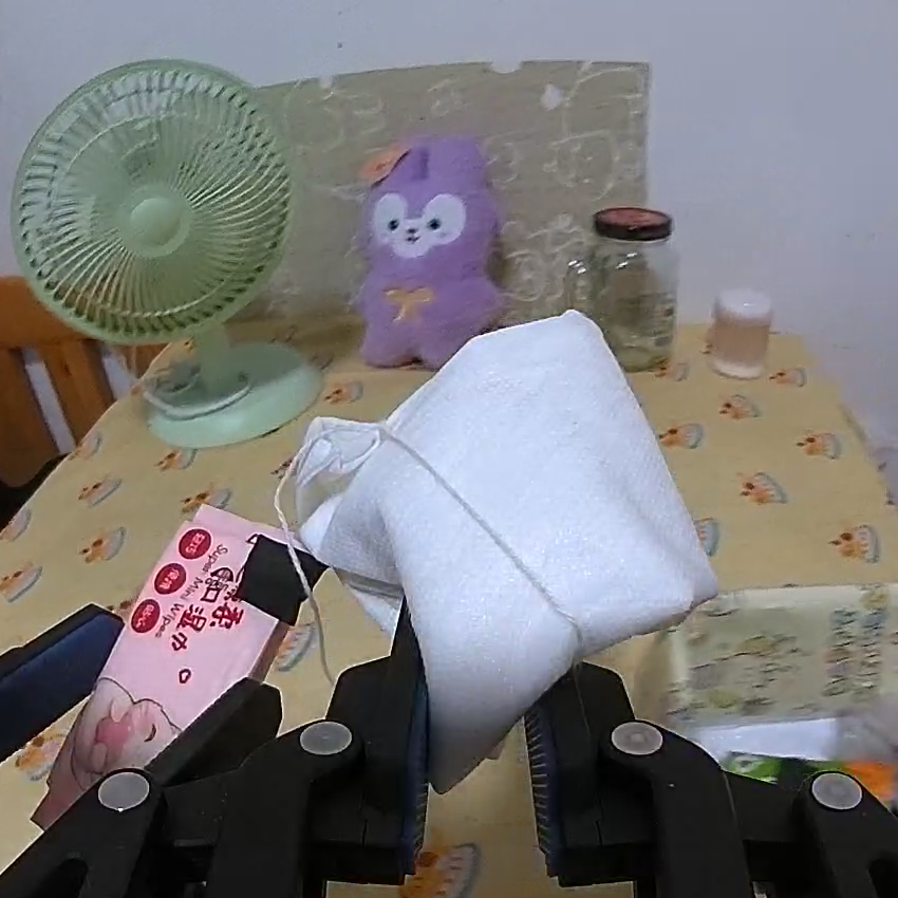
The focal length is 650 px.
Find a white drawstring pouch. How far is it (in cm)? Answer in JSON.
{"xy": [524, 509], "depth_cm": 10.1}
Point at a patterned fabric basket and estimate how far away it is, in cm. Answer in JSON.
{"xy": [882, 634], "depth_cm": 23.1}
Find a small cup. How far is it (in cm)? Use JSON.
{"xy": [742, 334], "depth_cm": 55.9}
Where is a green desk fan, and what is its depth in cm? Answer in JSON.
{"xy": [155, 223], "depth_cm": 38.6}
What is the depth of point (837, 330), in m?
0.657
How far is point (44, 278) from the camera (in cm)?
38.9
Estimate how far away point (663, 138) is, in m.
0.576
